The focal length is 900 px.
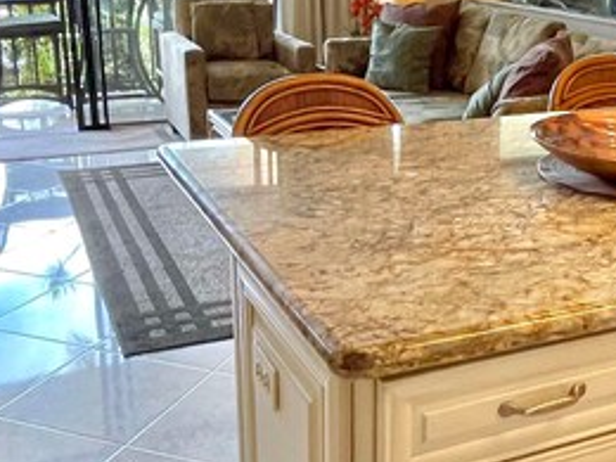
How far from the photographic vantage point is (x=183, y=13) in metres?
5.88

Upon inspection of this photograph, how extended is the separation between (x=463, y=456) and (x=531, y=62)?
8.92ft

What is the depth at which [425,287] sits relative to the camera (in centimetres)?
115

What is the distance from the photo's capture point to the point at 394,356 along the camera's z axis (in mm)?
998

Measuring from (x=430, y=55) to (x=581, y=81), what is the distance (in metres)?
2.74

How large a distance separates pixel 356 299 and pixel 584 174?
70 cm

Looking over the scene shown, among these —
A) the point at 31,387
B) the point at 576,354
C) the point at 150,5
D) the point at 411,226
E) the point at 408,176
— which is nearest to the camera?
the point at 576,354

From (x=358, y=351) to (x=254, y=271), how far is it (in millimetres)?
334

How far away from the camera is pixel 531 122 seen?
207 centimetres

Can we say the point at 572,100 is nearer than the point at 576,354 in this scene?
No

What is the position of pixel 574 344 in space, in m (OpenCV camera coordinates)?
(0.34, 0.14, 1.11)

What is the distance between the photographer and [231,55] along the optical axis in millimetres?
5806

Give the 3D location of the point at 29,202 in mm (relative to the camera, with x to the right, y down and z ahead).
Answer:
(-1335, -145, 4587)

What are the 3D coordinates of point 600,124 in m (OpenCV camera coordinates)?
(0.61, -0.22, 1.81)

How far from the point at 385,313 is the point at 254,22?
4.99 meters

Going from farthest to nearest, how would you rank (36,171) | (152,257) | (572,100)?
(36,171) > (152,257) > (572,100)

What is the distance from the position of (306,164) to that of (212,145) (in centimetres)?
24

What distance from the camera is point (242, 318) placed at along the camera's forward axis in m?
1.51

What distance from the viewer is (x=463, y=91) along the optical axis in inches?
201

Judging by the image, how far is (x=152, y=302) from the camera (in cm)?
340

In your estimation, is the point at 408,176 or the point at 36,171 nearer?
the point at 408,176

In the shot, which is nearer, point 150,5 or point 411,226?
point 411,226

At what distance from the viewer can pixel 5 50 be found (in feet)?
22.8
